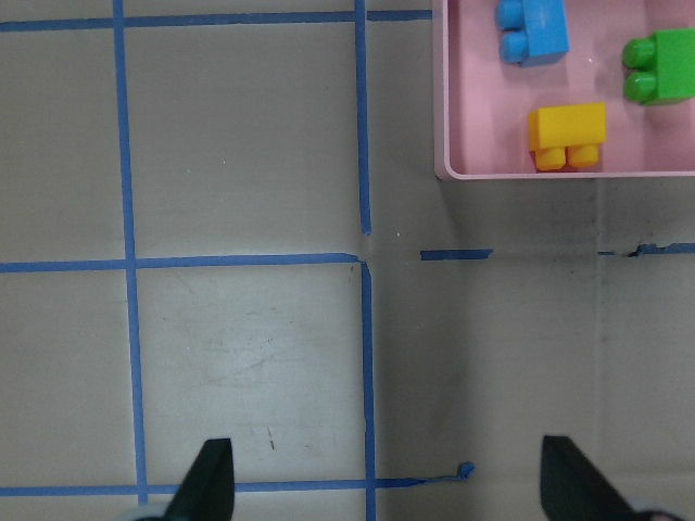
Q: Project the fingertip-to-yellow block @ [576, 127] vector onto the approach axis: how long is it, in cm?
A: roughly 32.9cm
Q: Project the fingertip-to-blue block @ [536, 38] vector onto the approach axis: how long is it, in cm?
A: roughly 33.4cm
Q: How far sideways must you move the gripper to be aligned with the blue block @ [536, 38], in cm?
A: right: 15.7cm
Q: Quick one: in the hand's frame, is the blue block @ [536, 38] up or down from the tool line, and how far, in cm?
A: up: 22.9cm
Q: For alignment with the yellow block @ [576, 127], is a left correction of the hand required? Return a boolean.
A: false
Q: From the gripper's perspective, how far above or below its aim is the yellow block @ [576, 127], in cm?
A: up: 14.7cm
